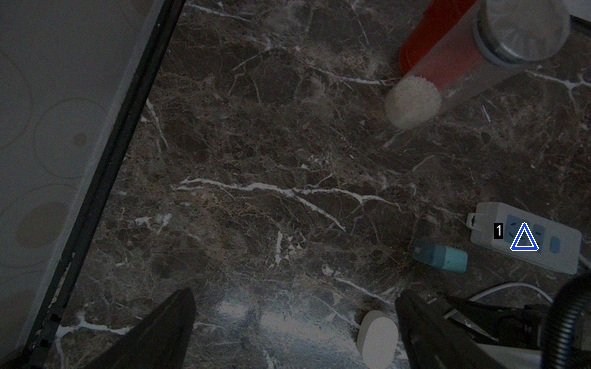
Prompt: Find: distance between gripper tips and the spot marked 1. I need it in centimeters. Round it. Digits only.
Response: 35

